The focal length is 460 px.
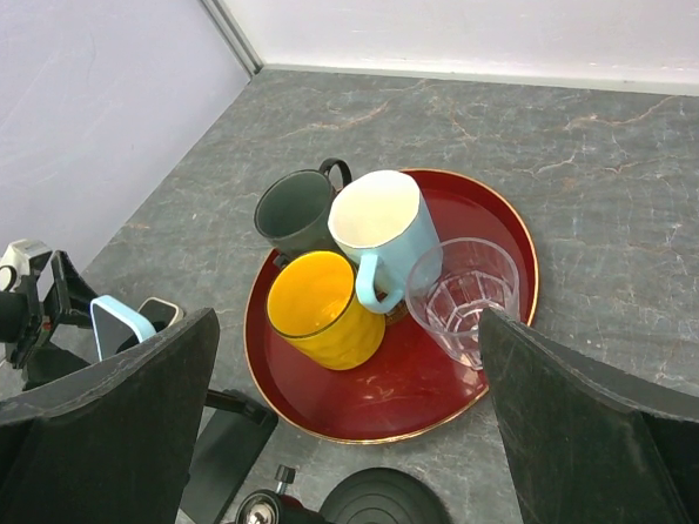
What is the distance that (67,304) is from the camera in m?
0.498

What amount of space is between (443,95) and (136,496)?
23.93 inches

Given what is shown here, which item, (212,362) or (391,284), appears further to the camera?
(391,284)

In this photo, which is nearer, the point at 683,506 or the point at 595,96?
the point at 683,506

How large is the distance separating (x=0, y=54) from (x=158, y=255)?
35.5 cm

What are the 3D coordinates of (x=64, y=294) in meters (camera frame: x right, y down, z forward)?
(-0.312, 0.035, 0.502)

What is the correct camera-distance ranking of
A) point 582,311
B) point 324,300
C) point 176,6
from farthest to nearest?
1. point 176,6
2. point 324,300
3. point 582,311

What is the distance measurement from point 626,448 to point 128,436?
90mm

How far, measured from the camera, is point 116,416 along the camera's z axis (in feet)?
0.286

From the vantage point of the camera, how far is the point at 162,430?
0.353ft

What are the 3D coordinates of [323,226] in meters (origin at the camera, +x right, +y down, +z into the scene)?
(-0.025, -0.035, 0.451)

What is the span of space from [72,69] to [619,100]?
77.0 cm

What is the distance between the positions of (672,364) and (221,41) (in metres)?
0.881

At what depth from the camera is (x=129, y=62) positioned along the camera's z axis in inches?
30.28

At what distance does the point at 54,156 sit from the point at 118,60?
0.189m

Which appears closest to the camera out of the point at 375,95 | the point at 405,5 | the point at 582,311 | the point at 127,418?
the point at 127,418

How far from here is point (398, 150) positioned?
587mm

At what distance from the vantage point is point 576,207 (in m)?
0.438

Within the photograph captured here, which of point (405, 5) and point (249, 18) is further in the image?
point (249, 18)

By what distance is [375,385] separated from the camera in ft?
1.372

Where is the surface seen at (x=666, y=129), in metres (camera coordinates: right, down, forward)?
(0.313, -0.130, 0.444)

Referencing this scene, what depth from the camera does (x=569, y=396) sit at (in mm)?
89

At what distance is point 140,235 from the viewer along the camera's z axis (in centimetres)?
72.7
